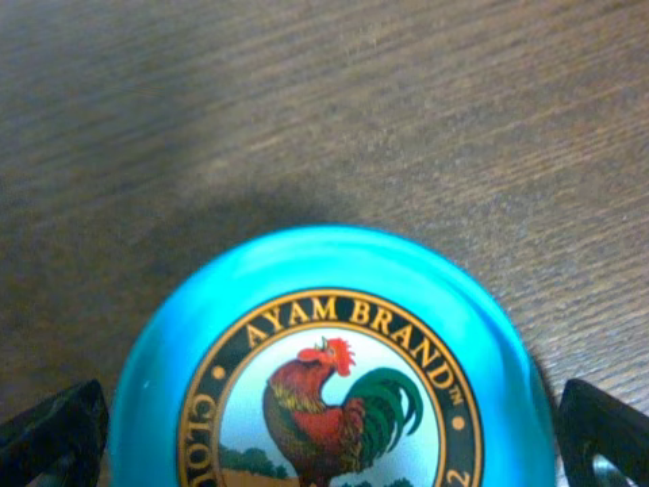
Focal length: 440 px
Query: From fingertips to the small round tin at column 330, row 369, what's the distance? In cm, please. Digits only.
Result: 1.4
